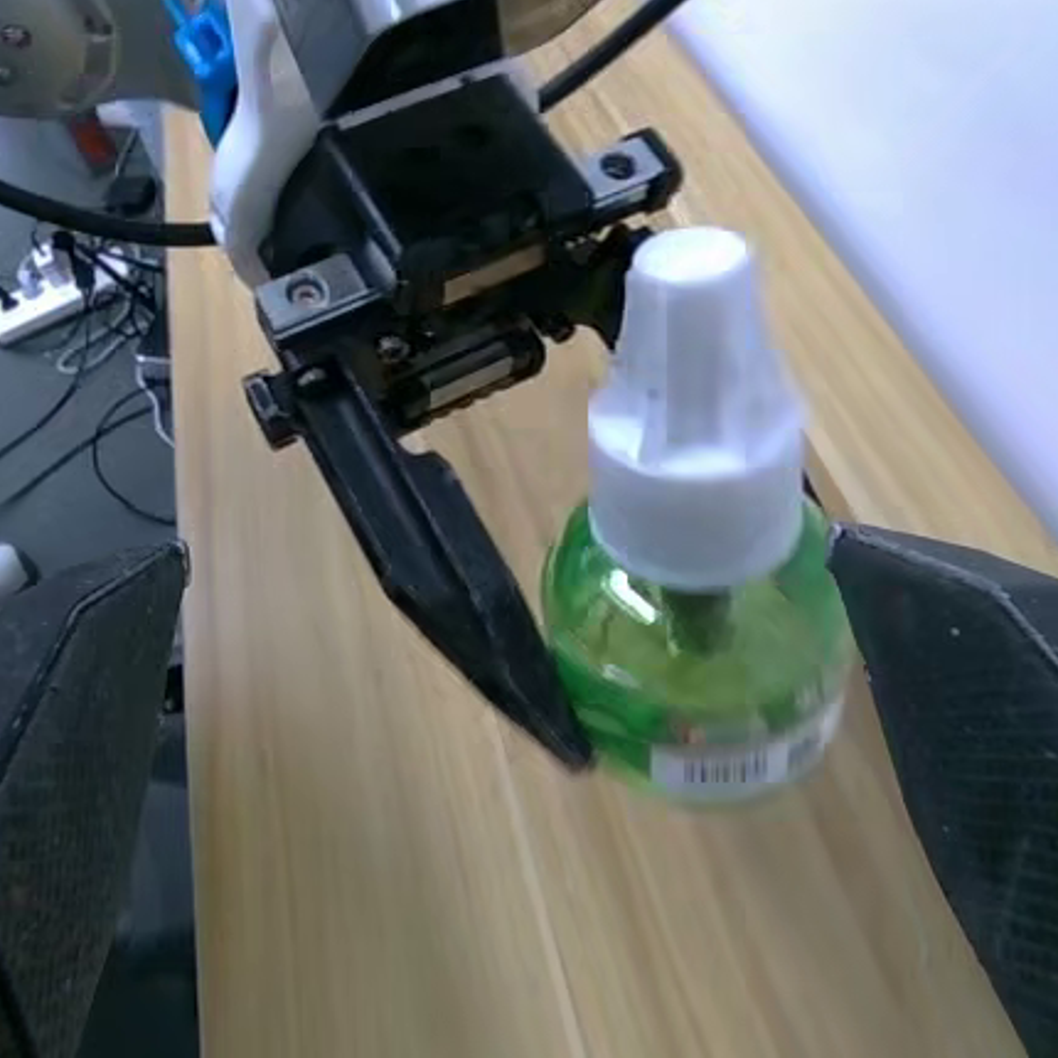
**Question:** In OpenGL-style texture coordinates with v = 0 at the bottom of the image, which has the smaller v, the bottle seen at (695,613) or the small white cap seen at (695,412)?
**Answer:** The bottle.

**Question:** If the robot kept only the left half of the image, would the small white cap seen at (695,412) still be visible?
**Answer:** No.

